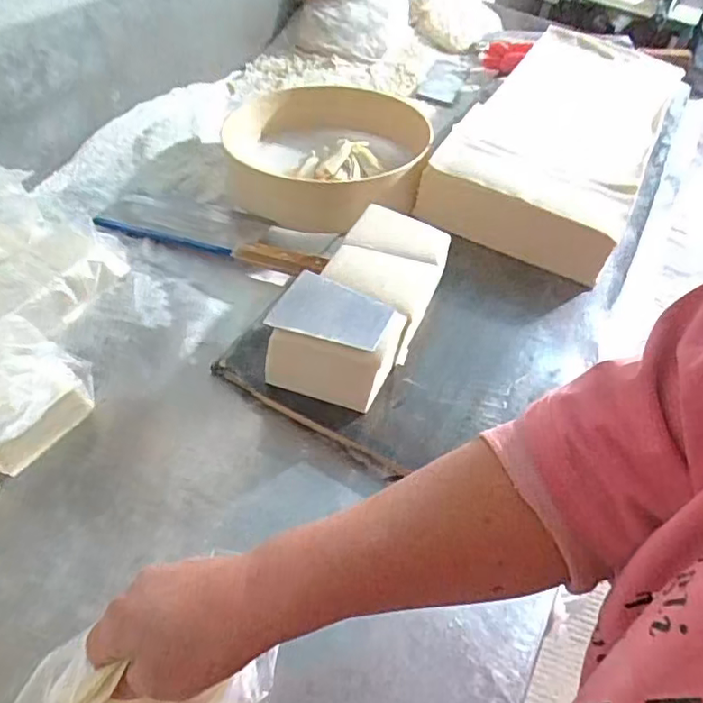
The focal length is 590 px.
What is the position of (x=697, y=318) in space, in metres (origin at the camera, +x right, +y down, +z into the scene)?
(0.156, -0.015, 0.266)

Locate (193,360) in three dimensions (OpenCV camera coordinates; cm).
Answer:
(-17.4, 0.9, 65.0)

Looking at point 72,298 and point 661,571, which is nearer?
point 661,571

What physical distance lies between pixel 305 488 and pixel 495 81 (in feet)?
3.402

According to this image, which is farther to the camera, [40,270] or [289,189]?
[289,189]

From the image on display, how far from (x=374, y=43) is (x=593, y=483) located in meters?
1.221

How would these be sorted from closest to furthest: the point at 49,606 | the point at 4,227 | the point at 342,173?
the point at 49,606, the point at 4,227, the point at 342,173

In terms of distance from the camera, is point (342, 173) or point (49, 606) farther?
point (342, 173)

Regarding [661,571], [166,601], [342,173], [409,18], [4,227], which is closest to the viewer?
[661,571]

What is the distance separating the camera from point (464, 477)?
0.300 m

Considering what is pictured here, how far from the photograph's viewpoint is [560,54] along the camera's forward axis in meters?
1.030

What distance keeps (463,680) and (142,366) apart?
43.1 cm

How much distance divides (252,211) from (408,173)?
21.5 cm

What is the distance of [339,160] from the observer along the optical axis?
85.0 centimetres

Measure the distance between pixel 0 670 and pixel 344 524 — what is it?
321 mm

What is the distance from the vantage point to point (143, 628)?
11.50 inches

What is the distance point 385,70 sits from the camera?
1228 millimetres

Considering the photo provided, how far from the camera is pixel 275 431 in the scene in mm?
603

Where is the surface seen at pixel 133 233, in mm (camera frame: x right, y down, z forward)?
(-284, -154, 770)

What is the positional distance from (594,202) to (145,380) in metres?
0.583

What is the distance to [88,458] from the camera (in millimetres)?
555

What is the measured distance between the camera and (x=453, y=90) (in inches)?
49.32

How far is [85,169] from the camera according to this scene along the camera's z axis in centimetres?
84.1
